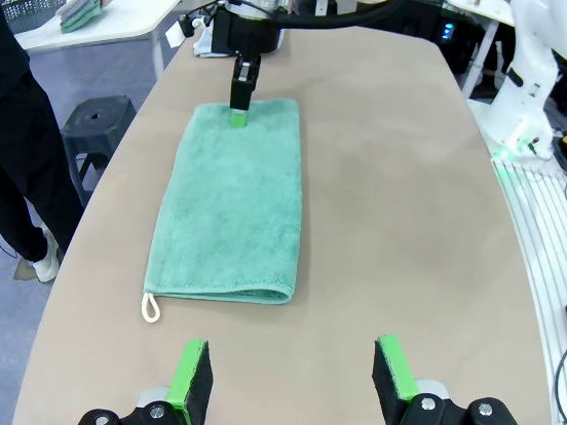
> Could a parallel gripper set to 0.074 m close around the mint green towel? (yes/no)
No
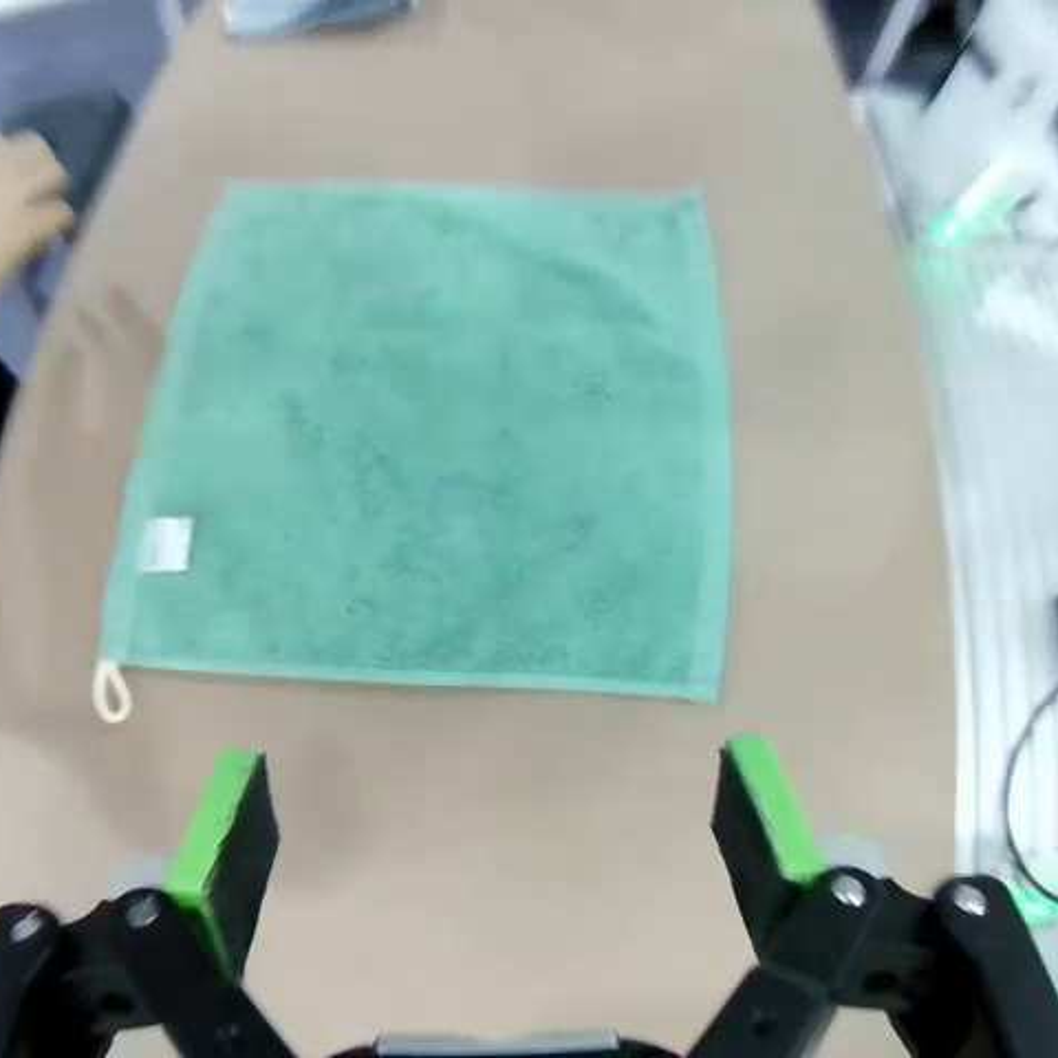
> Could a parallel gripper set to 0.81 m close around the green towel? (yes/no)
Yes
